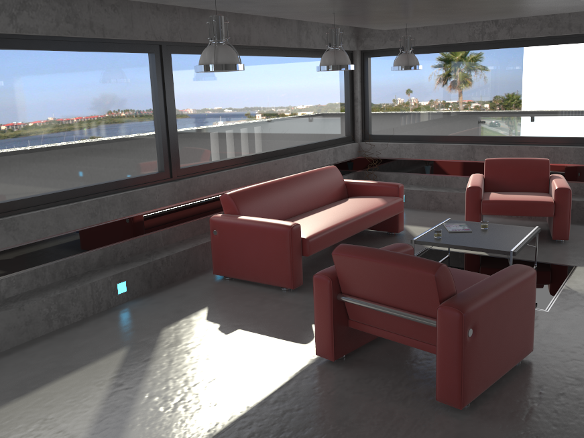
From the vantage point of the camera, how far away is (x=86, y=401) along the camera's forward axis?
12.7 ft

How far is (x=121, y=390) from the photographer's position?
4002 mm

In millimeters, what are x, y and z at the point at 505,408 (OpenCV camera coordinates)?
(1284, 1135, 3592)

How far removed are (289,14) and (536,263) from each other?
3587 mm

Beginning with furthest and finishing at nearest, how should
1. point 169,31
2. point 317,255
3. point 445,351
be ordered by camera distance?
point 317,255
point 169,31
point 445,351

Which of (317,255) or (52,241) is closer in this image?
(52,241)

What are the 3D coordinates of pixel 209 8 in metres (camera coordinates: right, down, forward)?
(-0.72, -1.85, 5.19)

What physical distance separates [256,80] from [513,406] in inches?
212

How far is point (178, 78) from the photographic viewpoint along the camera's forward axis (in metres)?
6.61

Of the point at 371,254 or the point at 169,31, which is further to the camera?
the point at 169,31

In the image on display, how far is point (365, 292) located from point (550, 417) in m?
1.30

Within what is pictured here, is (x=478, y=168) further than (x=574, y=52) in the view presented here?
Yes

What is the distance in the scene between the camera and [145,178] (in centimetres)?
628

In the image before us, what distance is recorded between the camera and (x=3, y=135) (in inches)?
197

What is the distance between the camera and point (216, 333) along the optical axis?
4862mm

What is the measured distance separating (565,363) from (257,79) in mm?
5178

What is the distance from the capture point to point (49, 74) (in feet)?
17.4

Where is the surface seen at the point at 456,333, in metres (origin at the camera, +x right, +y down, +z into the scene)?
(0.94, 0.66, 3.43)

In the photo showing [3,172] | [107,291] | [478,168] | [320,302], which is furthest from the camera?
[478,168]

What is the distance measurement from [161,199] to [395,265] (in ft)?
11.2

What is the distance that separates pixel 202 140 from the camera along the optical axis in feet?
23.0

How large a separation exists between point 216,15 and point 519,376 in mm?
3363

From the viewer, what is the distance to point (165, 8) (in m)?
6.16
